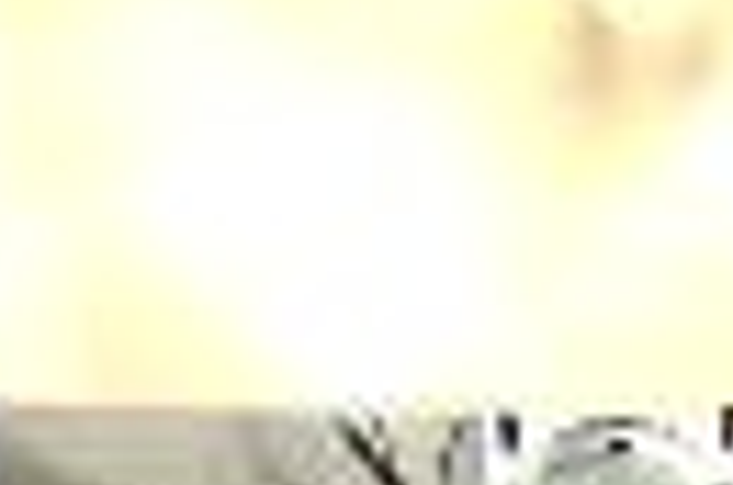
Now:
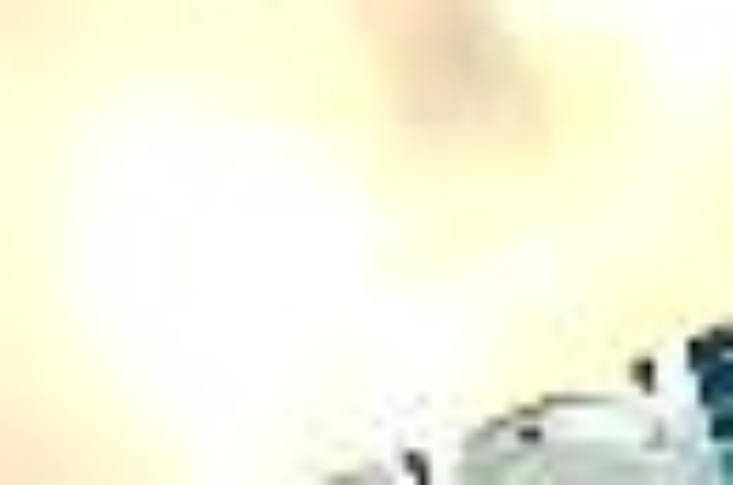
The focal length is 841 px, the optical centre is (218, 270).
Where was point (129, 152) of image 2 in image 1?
[380, 71]
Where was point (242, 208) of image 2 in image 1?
[456, 155]
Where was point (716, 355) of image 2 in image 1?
out of view
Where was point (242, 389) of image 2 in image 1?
[389, 310]
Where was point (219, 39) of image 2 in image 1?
[496, 7]
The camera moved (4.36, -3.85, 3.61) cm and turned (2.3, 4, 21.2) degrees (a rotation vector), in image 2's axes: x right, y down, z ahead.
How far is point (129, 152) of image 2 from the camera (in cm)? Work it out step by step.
Same point in image 1: (380, 71)
Lens distortion: small
With the camera's turn undone = (380, 71) rotated by (-2.3, -4, -21.2) degrees = (245, 73)
Disparity in x = 245 − 129 = 116 px
Pixels from centre = 245 − 218 = 27 px
Depth = (focal length × move right − pixels from centre × move ahead) ÷ disparity = (841 × 4.36 − 27 × 3.61) ÷ 116 = (3666.76 − 97.47) ÷ 116 = 3569.29 ÷ 116 = 30.8 cm
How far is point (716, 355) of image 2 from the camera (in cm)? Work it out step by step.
Same point in image 1: out of view, so can't triangulate
Depth ≈ 34.3 cm
